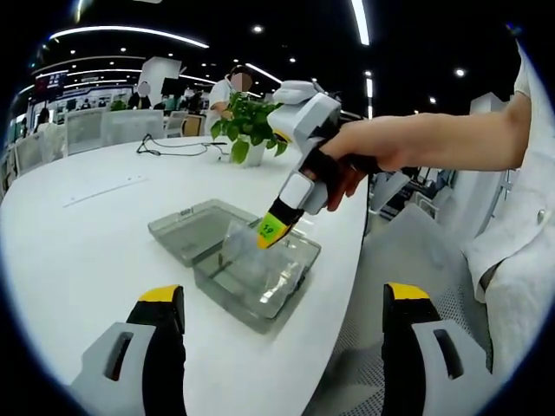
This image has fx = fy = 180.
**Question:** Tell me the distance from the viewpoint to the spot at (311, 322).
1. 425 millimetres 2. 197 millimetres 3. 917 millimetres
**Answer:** 2

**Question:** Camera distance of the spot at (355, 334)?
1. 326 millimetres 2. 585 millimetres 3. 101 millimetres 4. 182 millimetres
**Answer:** 4

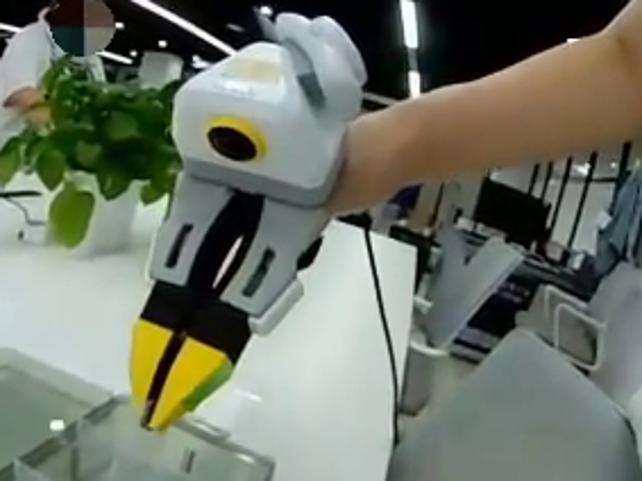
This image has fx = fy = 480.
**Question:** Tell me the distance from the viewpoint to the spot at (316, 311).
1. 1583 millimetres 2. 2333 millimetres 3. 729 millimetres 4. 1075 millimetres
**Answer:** 3

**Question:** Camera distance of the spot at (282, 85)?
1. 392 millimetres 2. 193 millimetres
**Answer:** 2

